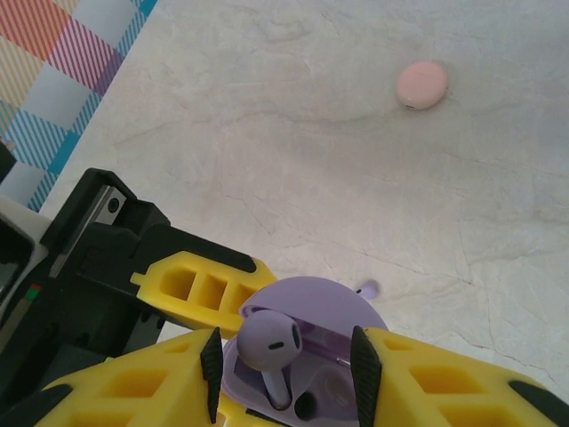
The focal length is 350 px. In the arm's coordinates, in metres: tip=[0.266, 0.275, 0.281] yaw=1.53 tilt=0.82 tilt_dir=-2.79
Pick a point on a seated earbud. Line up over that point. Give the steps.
Seated earbud: at (269, 342)
Going straight down, the gripper lands at: (285, 346)
Error right in the picture ≈ -0.003 m
Error up in the picture ≈ 0.001 m
Picture right, in the arm's axes = (cos(yaw), sin(yaw)) = (cos(1.53), sin(1.53)) = (0.041, 0.999)
Picture up, in the arm's axes = (-sin(yaw), cos(yaw)) = (-0.999, 0.041)
Move = error right * picture right + error up * picture up = -0.003 * (0.041, 0.999) + 0.001 * (-0.999, 0.041) = (-0.001, -0.003) m
Target = tip + move = (0.266, 0.275) + (-0.001, -0.003) = (0.265, 0.272) m
Distance to move = sqrt((-0.001)^2 + (-0.003)^2) = 0.003 m
Already lined up (within 0.02 m)? 0.003 < 0.02, so yes
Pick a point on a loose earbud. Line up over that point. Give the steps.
Loose earbud: at (367, 288)
Going straight down, the gripper lands at: (285, 346)
Error right in the picture ≈ -0.022 m (measured parallel to the ground, though from here the point appears right of the landing spot)
Error up in the picture ≈ 0.033 m
Picture right, in the arm's axes = (cos(yaw), sin(yaw)) = (cos(1.53), sin(1.53)) = (0.041, 0.999)
Picture up, in the arm's axes = (-sin(yaw), cos(yaw)) = (-0.999, 0.041)
Move = error right * picture right + error up * picture up = -0.022 * (0.041, 0.999) + 0.033 * (-0.999, 0.041) = (-0.034, -0.021) m
Target = tip + move = (0.266, 0.275) + (-0.034, -0.021) = (0.232, 0.254) m
Distance to move = sqrt((-0.034)^2 + (-0.021)^2) = 0.040 m
Already lined up (within 0.02 m)? 0.040 >= 0.02, so no
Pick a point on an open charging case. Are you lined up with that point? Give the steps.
Open charging case: at (342, 307)
Going straight down, the gripper lands at: (285, 346)
Error right in the picture ≈ 0.014 m
Error up in the picture ≈ 0.010 m
Picture right, in the arm's axes = (cos(yaw), sin(yaw)) = (cos(1.53), sin(1.53)) = (0.041, 0.999)
Picture up, in the arm's axes = (-sin(yaw), cos(yaw)) = (-0.999, 0.041)
Move = error right * picture right + error up * picture up = 0.014 * (0.041, 0.999) + 0.010 * (-0.999, 0.041) = (-0.009, 0.014) m
Target = tip + move = (0.266, 0.275) + (-0.009, 0.014) = (0.257, 0.289) m
Distance to move = sqrt((-0.009)^2 + 0.014^2) = 0.017 m
Lined up (within 0.02 m)? 0.017 < 0.02, so yes
